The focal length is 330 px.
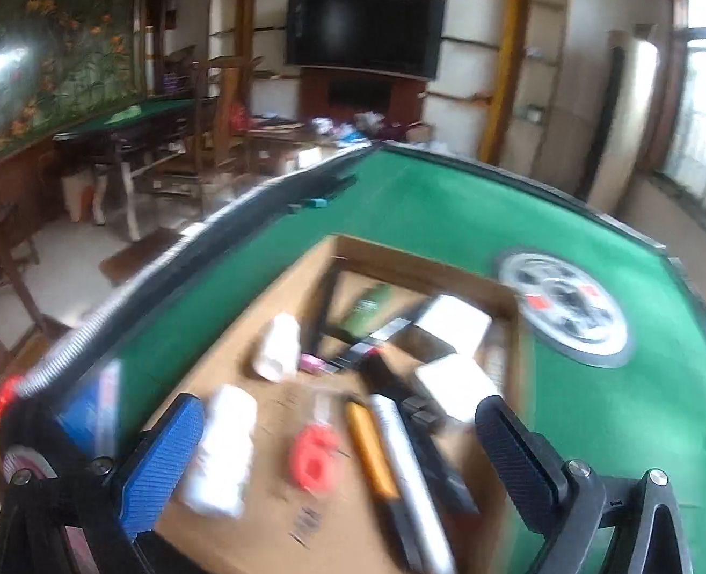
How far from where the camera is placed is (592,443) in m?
0.21

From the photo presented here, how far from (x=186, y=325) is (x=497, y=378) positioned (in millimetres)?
280

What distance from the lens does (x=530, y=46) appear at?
1566 mm

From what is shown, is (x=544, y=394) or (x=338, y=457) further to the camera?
(x=544, y=394)

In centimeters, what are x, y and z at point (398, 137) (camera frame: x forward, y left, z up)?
(227.1, -34.3, 111.3)

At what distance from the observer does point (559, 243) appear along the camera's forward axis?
505 mm

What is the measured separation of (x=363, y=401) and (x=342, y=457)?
0.05 meters

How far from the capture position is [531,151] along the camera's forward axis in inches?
78.35

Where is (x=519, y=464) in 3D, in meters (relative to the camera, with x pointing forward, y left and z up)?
(0.072, -0.046, -0.047)

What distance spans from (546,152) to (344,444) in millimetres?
2463

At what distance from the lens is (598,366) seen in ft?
0.93

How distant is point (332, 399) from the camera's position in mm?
230

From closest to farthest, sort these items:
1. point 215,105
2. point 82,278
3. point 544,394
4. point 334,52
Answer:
point 544,394 < point 215,105 < point 82,278 < point 334,52

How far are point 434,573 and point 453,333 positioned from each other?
0.18m

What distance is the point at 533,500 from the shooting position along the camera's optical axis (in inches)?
2.39

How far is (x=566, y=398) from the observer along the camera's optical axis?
25.0 cm

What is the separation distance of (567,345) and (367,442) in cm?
25.4

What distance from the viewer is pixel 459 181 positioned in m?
0.67

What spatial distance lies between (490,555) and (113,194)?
8.078ft

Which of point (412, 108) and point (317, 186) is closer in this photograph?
point (317, 186)

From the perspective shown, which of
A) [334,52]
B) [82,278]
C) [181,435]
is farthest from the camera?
[334,52]

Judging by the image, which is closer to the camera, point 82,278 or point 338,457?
point 338,457

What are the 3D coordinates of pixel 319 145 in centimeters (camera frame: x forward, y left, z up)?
(219.2, 23.2, 100.6)
